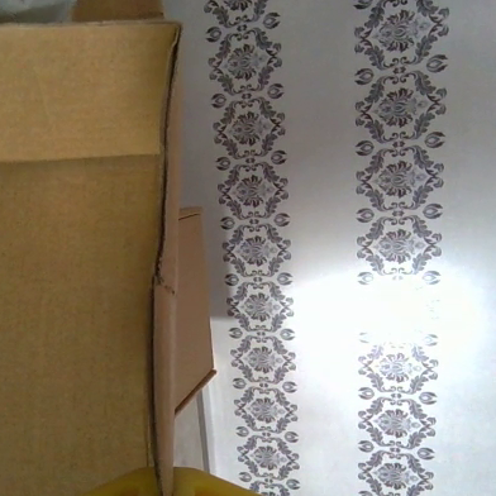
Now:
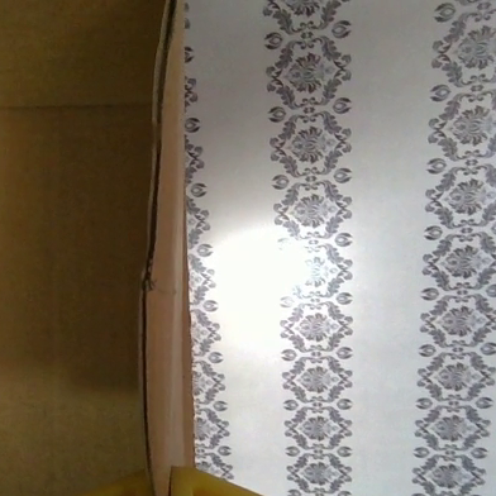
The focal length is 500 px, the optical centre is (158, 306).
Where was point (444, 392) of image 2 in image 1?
out of view
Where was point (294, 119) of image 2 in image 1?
[382, 153]
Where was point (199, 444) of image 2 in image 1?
[267, 473]
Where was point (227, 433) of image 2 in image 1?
[296, 466]
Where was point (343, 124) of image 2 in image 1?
[435, 159]
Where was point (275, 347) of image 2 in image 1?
[352, 383]
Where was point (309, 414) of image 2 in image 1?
[385, 459]
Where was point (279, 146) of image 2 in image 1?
[365, 179]
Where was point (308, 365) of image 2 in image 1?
[386, 406]
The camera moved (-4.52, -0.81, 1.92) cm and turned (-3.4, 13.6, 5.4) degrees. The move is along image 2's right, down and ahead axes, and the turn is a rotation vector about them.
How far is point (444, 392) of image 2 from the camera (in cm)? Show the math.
In image 1: out of view, so can't triangulate
Estimated depth ≈ 50.3 cm
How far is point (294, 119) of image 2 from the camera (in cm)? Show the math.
In image 1: (382, 153)
Lens distortion: small
Without the rotation = (382, 153) rotated by (3.4, -13.6, -5.4) degrees = (239, 118)
Parallax in x = 239 - 294 = -55 px
Pixels from centre = 239 - 158 = 81 px
Depth = (focal length · move right - pixels from centre · move ahead) / parallax = (500 · (-4.52) - 81 · 1.92) / (-55) = (-2260 - 155.52) / (-55) = -2415.52 / (-55) = 43.9 cm
